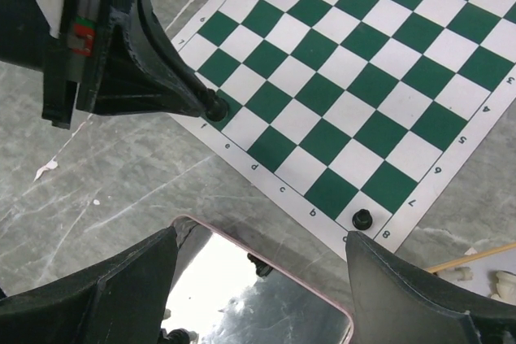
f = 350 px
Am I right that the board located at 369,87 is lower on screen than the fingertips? no
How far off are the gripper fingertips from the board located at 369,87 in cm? 25.5
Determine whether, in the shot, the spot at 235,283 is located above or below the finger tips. below
